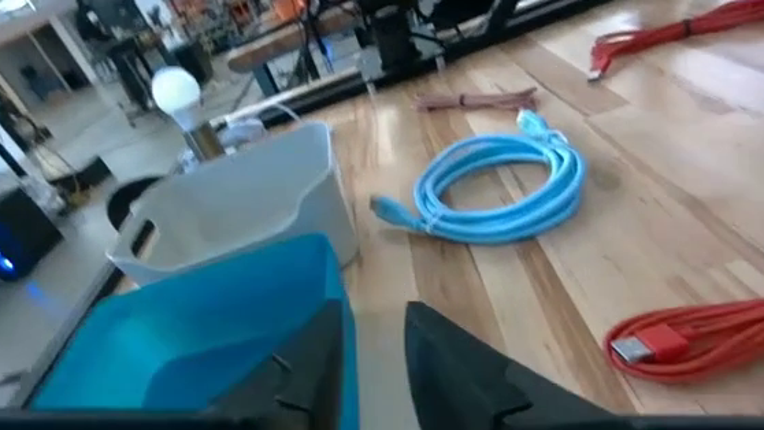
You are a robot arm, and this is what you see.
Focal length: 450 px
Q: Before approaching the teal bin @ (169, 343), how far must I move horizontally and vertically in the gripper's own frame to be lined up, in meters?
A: 0.146 m left, then 0.132 m down
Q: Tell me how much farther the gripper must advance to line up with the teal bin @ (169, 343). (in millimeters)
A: 204 mm
